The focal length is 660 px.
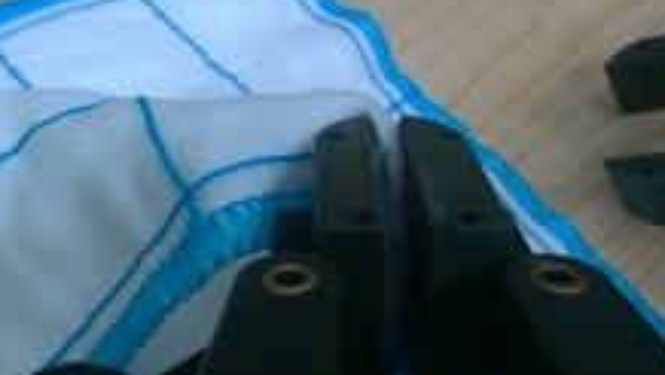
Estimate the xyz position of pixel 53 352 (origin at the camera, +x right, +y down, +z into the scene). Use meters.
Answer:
(-0.061, 0.036, 0.144)

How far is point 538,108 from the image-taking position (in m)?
0.214

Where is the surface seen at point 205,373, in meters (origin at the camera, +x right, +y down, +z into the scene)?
(-0.011, 0.016, 0.060)

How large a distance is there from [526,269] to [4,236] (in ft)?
0.415

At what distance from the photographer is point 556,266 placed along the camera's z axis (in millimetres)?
75

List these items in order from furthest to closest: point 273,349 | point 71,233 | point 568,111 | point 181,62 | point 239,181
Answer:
point 568,111, point 181,62, point 71,233, point 239,181, point 273,349

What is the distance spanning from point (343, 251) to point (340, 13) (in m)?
0.145

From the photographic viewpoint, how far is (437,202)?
85mm

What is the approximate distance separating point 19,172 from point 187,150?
0.170 feet

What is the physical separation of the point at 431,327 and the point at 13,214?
0.374ft

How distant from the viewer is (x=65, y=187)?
150 mm

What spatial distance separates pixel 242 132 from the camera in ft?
0.428

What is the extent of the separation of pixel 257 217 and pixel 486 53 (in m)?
0.132

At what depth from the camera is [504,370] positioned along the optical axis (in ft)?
0.246

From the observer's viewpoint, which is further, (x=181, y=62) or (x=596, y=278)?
(x=181, y=62)

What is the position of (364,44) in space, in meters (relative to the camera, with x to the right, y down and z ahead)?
(0.010, -0.044, 0.203)

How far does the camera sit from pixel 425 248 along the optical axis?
0.085 metres

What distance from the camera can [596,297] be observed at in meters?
0.070

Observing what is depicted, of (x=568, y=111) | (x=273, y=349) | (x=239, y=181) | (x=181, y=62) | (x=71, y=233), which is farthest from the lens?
(x=568, y=111)

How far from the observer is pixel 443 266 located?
8.0cm

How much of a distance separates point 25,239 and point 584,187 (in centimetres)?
15.6

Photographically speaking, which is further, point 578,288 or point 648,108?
point 648,108

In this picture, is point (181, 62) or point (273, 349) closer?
point (273, 349)
